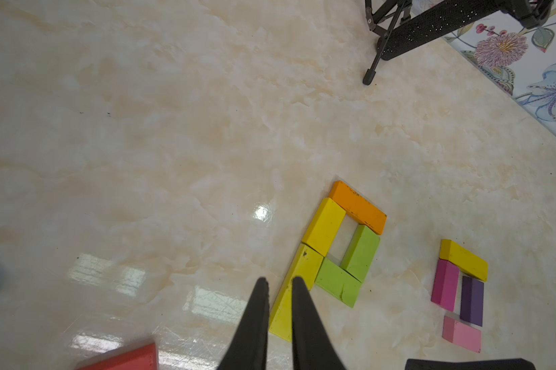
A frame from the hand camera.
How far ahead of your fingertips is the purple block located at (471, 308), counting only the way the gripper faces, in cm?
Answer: 14.6
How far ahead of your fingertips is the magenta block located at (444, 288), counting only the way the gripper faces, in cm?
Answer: 15.2
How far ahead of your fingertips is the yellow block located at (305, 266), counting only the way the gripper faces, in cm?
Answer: 11.6
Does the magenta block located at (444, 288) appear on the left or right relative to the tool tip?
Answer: right
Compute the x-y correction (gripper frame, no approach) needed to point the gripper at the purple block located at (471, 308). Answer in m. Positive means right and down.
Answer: [0.285, 0.247]
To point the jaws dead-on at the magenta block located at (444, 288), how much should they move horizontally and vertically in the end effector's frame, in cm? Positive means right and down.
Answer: [23.6, 20.9]
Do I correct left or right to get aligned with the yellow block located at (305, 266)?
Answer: right
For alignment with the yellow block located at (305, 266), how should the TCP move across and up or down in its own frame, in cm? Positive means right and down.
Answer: [2.8, 12.4]
